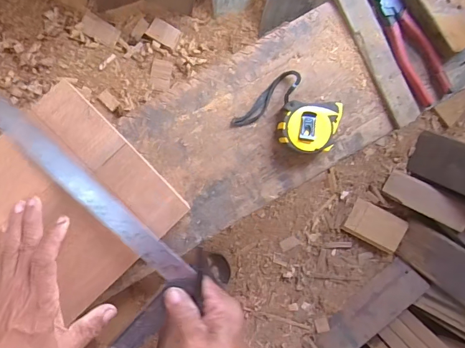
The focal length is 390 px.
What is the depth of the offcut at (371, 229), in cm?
111.1
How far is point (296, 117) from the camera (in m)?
0.451
